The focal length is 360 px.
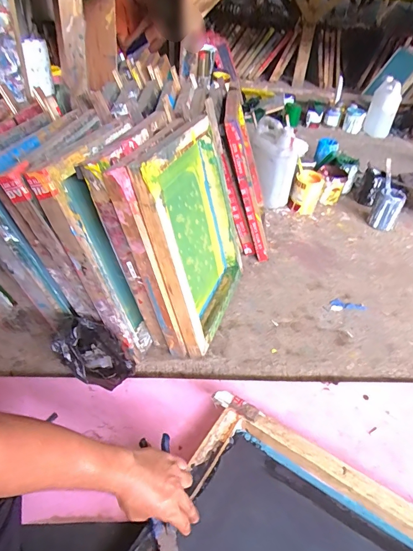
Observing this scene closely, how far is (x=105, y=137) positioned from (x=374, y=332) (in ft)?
2.680

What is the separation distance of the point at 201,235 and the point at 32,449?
23.62 inches

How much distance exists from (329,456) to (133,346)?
17.34 inches

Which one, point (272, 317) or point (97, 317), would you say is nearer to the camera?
point (97, 317)

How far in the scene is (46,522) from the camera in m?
0.576

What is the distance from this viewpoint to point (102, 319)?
2.467 feet

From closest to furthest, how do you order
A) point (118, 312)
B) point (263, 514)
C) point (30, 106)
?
point (263, 514) < point (118, 312) < point (30, 106)

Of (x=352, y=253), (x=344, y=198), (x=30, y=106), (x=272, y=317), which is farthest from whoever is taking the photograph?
(x=344, y=198)

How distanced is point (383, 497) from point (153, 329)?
539 millimetres

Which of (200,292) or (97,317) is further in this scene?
(200,292)

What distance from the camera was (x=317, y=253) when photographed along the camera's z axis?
1.227 metres

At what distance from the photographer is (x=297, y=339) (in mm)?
937

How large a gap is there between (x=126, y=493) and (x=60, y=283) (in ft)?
1.394

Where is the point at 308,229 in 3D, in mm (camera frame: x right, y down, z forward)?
(374, -167, 1333)

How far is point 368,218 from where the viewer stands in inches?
54.07

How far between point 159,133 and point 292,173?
2.281 ft

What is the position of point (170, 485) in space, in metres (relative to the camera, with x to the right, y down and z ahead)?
(-0.052, 0.302, 0.524)

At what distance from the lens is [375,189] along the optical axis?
143.6 cm

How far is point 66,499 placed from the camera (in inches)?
23.43

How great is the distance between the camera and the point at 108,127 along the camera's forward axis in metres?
0.767

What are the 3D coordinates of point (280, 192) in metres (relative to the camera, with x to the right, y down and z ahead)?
(0.275, -0.310, 1.356)

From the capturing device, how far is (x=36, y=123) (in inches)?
30.27

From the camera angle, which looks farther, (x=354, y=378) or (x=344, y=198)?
(x=344, y=198)
